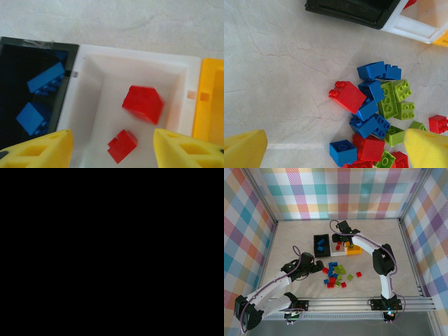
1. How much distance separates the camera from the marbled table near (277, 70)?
18.5 centimetres.
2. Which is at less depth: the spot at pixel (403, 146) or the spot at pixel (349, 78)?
The spot at pixel (349, 78).
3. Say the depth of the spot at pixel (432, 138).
7.5 centimetres.
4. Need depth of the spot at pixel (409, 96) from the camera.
28.1 centimetres.
